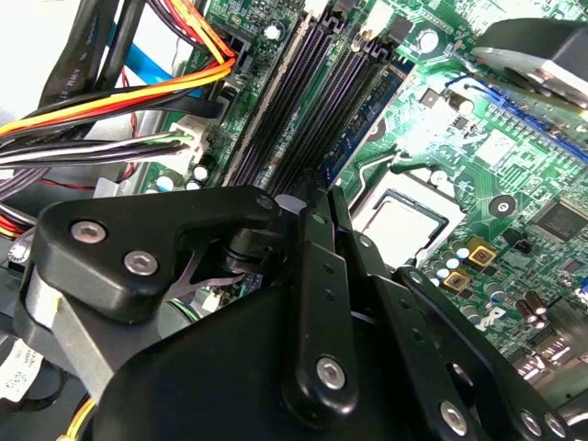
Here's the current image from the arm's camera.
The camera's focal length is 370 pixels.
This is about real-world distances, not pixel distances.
Find the distance between point [286, 49] and point [310, 49].
9 millimeters
Tell me how far into the scene point [534, 398] sits, measured from the camera.
88 millimeters
Is point [286, 49] more in the foreground than point [405, 214]? (Y/N)
Y
Looking at this photo, what's the depth of point [315, 146]?
160 millimeters
Report the depth value at point [310, 49].
136 millimeters
Taking 80 millimeters as the threshold, is point [550, 285] beyond it from the camera? (Y/N)
Y
